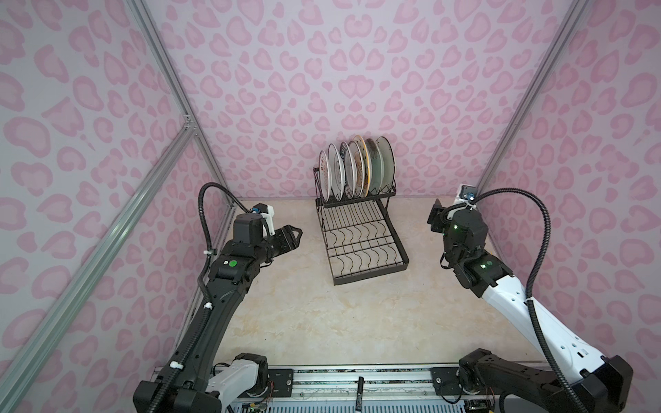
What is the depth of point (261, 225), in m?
0.585
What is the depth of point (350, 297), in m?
0.918
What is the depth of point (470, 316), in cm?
87.1
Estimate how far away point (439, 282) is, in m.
0.951
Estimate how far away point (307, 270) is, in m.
0.989
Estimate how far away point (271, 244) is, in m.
0.644
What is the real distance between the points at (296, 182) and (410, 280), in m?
0.658
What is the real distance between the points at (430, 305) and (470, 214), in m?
0.472
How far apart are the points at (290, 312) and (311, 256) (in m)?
0.228
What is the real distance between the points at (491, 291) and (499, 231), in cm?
73.6
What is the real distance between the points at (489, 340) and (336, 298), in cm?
51.2
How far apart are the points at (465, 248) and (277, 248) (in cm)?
44.1
